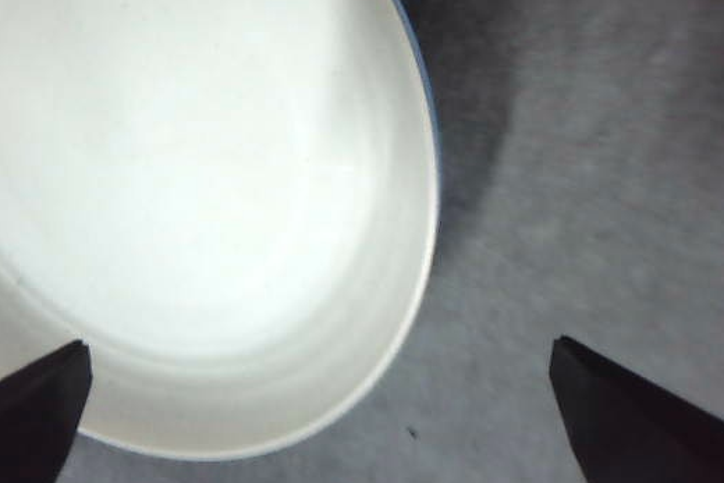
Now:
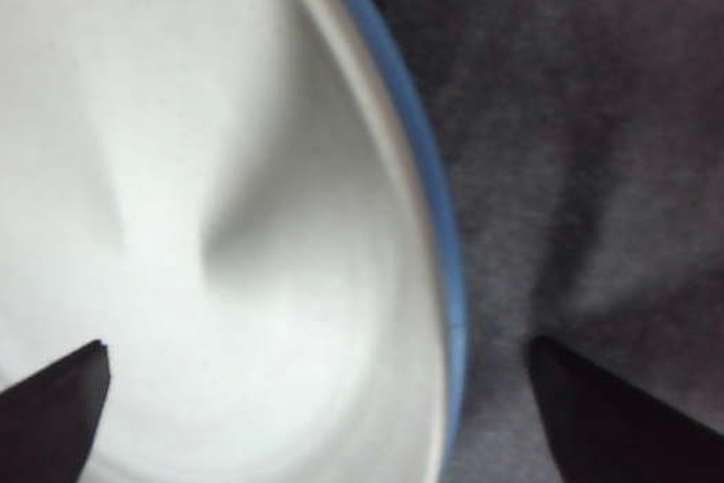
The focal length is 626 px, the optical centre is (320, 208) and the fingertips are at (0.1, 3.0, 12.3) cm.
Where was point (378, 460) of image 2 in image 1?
[374, 292]
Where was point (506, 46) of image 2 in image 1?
[451, 5]
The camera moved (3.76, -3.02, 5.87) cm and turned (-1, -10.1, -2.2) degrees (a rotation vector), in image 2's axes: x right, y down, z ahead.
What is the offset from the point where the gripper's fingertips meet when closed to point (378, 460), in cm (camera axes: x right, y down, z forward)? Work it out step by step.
In image 1: (374, 292)
Lens distortion: small
With the camera's turn undone = (374, 292) rotated by (1, 10.1, 2.2) degrees = (485, 288)
Disparity in y = 288 - 460 = -172 px
Pixels from centre = 288 - 208 = 80 px
Depth = (focal length * move down - pixels from centre * move ahead) / disparity = (626 * (-3.02) - 80 * 5.87) / (-172) = (-1890.52 - 469.6) / (-172) = -2360.12 / (-172) = 13.7 cm
Right of the camera = (x - centre x) * depth / focal length = (378 - 320) * 13.7 / 626 = 1.3 cm
Down from the camera = (y - centre y) * depth / focal length = (460 - 208) * 13.7 / 626 = 5.5 cm
From the fingertips = (right, down, depth) - fingertips = (1.3, 5.5, 13.7) - (0.1, 3.0, 12.3) = (1.2, 2.5, 1.4) cm
Would the fingertips close on that exact spot? no
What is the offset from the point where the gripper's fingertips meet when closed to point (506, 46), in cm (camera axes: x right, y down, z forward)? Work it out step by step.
In image 1: (451, 5)
Lens distortion: small
With the camera's turn undone = (451, 5) rotated by (1, 10.1, 2.2) degrees = (582, -11)
Disparity in x = 582 - 506 = 76 px
Pixels from centre = 582 - 320 = 262 px
Depth = (focal length * move right - pixels from centre * move ahead) / disparity = (626 * 3.76 - 262 * 5.87) / 76 = (2353.76 - 1537.94) / 76 = 815.82 / 76 = 10.7 cm
Right of the camera = (x - centre x) * depth / focal length = (506 - 320) * 10.7 / 626 = 3.2 cm
Down from the camera = (y - centre y) * depth / focal length = (46 - 208) * 10.7 / 626 = -2.8 cm
From the fingertips = (right, down, depth) - fingertips = (3.2, -2.8, 10.7) - (0.1, 3.0, 12.3) = (3.1, -5.8, -1.6) cm
Would the fingertips close on that exact spot? no
